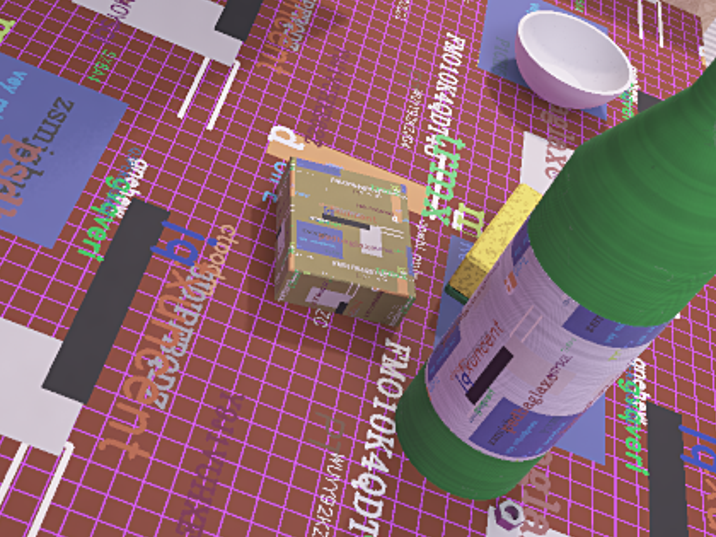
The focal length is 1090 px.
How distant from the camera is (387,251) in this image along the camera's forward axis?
62.1 cm

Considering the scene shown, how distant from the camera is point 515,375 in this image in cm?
49.6

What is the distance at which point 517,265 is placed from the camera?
481 millimetres

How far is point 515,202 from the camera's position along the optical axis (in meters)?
0.68

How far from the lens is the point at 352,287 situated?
0.60m

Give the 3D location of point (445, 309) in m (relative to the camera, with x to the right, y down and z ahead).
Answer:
(0.051, 0.024, 0.649)

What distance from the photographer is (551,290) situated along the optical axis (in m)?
0.47

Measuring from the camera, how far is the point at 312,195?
62.9 cm

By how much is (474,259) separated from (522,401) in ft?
0.48

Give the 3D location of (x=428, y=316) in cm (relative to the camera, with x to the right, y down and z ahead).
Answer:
(4.1, 2.8, 64.0)

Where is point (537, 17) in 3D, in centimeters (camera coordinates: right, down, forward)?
(13.6, -19.1, 84.4)

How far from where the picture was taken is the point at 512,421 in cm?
51.5

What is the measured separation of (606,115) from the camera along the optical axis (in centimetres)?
85.1
